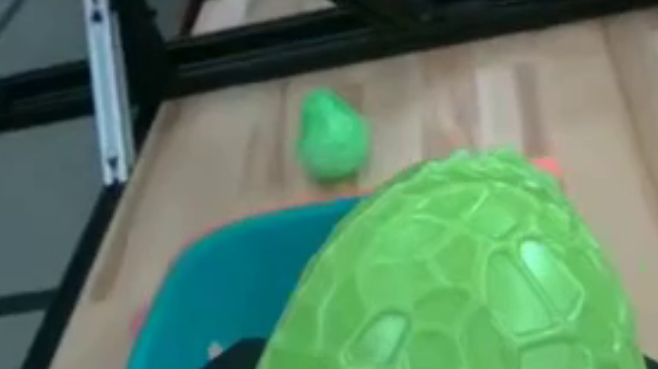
Relative to the camera, pixel (124, 282) sits at a depth of 51.6 cm.
For pixel (604, 159) versus pixel (389, 315), closer to the camera is pixel (389, 315).
The depth of pixel (98, 13) is 63.9 cm.
Measured from the camera, pixel (143, 240) is 54.7 cm away.
